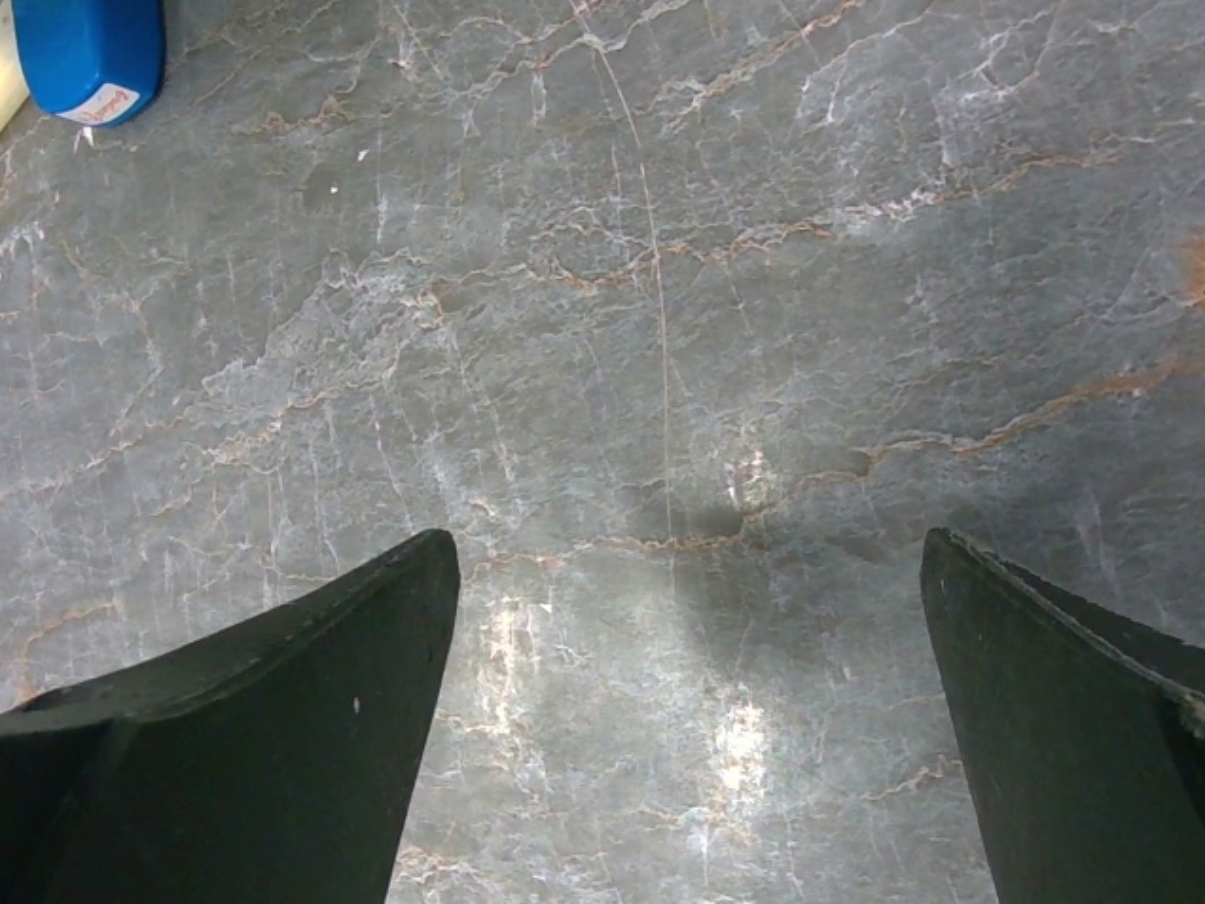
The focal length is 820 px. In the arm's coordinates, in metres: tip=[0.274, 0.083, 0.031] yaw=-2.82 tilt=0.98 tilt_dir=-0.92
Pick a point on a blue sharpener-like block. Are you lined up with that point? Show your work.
Blue sharpener-like block: at (89, 36)
Where the gripper would land if lowered straight down: (740, 533)
Offset right in the picture ≈ -0.198 m
Offset up in the picture ≈ 0.141 m
Picture right, in the arm's axes = (cos(yaw), sin(yaw)) = (cos(-2.82), sin(-2.82)) = (-0.949, -0.316)
Picture up, in the arm's axes = (-sin(yaw), cos(yaw)) = (0.316, -0.949)
Move = offset right × picture right + offset up × picture up = -0.198 × (-0.949, -0.316) + 0.141 × (0.316, -0.949) = (0.232, -0.071) m
Target = tip + move = (0.274, 0.083) + (0.232, -0.071) = (0.506, 0.012) m
Length of the move = √(0.232² + (-0.071)²) = 0.243 m
Lined up (within 0.02 m)? 0.243 ≥ 0.02, so no
